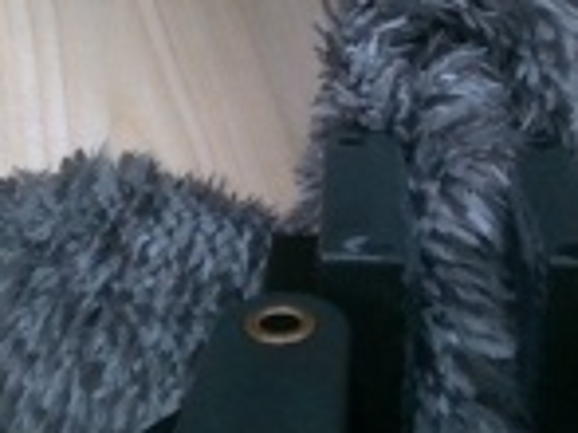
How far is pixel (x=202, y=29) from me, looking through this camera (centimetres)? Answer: The depth is 20.7 centimetres.
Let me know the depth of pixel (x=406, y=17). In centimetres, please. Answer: 10.1 centimetres.
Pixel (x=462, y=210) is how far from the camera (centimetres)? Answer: Roughly 8.7 centimetres.
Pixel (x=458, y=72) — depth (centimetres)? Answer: Roughly 9.4 centimetres from the viewpoint.
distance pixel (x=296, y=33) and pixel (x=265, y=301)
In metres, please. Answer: Straight line: 0.146 metres.
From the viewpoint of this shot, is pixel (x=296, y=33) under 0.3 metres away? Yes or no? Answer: Yes
